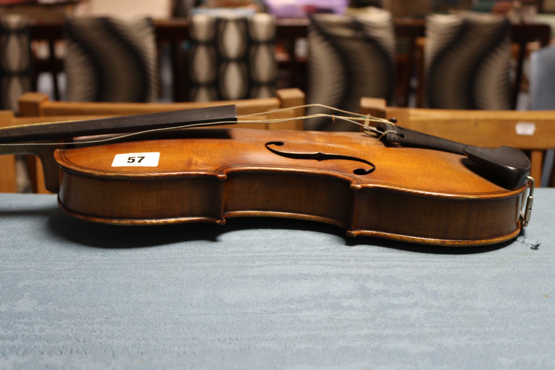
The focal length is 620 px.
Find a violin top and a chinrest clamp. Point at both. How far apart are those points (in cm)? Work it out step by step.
Violin top: pixel (305, 158), depth ≈ 48.4 cm
Chinrest clamp: pixel (528, 201), depth ≈ 46.7 cm
Gap across the image ≈ 17.0 cm
Depth gap = 48.4 - 46.7 = 1.7 cm
Straight-line distance = sqrt(gap across the image^2 + depth gap^2) = sqrt(17.0^2 + 1.7^2) = 17.1 cm
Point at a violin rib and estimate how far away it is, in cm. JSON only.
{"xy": [291, 185], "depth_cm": 46.9}
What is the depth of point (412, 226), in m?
0.449
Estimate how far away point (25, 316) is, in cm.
39.4
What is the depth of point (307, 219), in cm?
48.0
